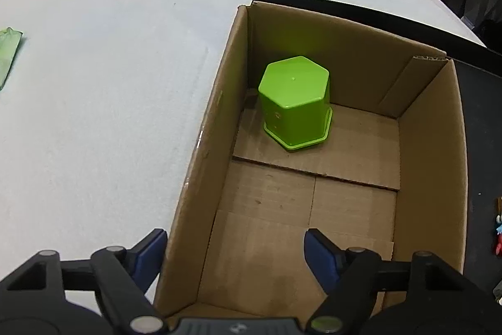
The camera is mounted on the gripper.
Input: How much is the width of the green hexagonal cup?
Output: 4.6 centimeters
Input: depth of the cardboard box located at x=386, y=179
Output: 21.7 centimeters
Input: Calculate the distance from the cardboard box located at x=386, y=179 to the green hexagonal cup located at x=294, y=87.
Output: 10.2 centimeters
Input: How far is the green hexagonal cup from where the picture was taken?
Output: 19.4 centimeters
